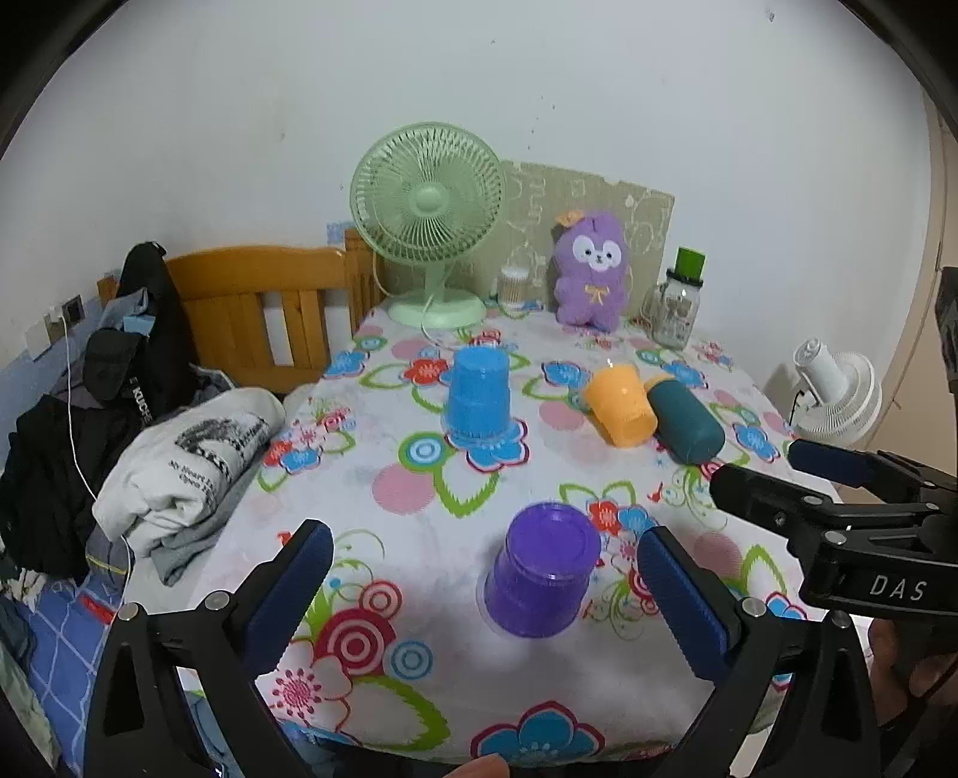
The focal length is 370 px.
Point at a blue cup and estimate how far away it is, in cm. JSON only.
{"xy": [477, 406], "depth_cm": 34.7}
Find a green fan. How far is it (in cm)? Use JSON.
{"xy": [427, 190], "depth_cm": 41.0}
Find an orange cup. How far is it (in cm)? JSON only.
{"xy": [617, 398], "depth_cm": 36.3}
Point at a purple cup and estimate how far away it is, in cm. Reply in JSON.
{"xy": [537, 582], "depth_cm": 17.5}
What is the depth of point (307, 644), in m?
0.189
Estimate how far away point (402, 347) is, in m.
0.523
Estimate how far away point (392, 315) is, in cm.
60.8
